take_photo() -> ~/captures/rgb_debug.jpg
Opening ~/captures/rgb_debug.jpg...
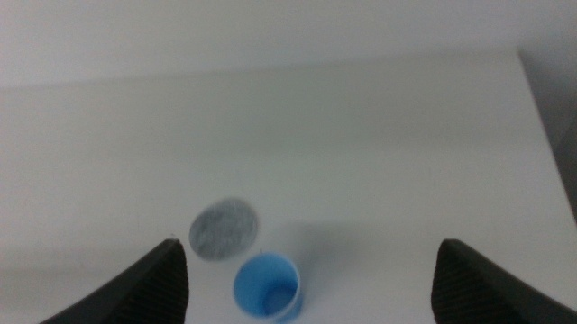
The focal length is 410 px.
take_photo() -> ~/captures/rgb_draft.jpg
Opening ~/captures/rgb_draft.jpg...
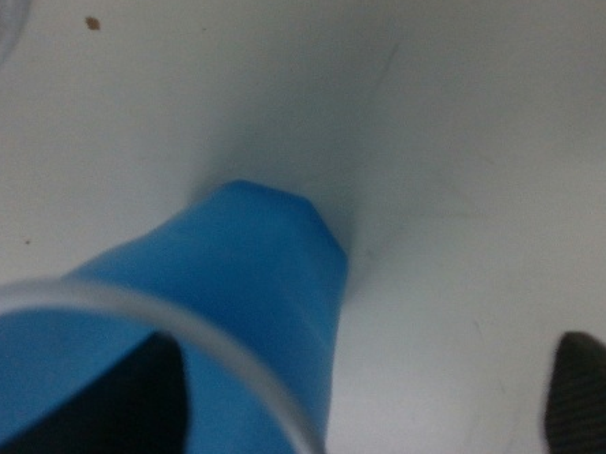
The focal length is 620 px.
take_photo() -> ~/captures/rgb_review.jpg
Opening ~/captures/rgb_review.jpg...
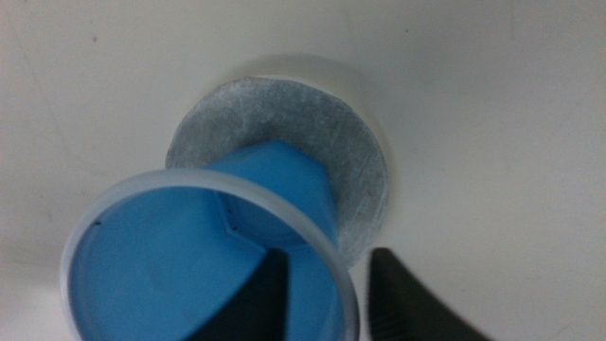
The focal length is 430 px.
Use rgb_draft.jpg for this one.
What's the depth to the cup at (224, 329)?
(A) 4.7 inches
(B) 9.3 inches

(A)

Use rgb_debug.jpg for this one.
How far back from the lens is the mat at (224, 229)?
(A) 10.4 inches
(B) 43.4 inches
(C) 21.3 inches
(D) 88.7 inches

(C)

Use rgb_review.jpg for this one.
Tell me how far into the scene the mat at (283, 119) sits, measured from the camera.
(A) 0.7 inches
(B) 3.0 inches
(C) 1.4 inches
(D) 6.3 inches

(D)

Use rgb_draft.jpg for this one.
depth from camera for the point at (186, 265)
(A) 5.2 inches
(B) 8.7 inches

(A)

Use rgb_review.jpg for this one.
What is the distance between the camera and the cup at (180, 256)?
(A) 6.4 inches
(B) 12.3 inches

(A)

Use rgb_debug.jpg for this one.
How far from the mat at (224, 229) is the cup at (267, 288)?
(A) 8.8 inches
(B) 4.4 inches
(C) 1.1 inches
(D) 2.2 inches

(B)

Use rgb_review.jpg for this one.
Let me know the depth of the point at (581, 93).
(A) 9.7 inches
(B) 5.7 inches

(B)

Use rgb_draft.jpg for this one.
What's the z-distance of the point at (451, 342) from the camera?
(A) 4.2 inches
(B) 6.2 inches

(B)

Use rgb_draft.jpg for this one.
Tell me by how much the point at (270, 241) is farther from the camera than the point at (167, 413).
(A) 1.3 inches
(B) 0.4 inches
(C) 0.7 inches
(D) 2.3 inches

(A)

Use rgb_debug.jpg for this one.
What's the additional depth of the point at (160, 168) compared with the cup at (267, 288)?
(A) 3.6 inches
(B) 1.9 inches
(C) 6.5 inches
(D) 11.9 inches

(C)

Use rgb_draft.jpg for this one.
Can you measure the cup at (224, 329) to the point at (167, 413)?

0.7 inches

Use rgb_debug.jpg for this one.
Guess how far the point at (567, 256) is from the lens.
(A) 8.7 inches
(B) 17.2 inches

(B)

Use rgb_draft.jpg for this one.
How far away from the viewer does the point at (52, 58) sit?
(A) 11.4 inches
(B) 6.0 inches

(B)

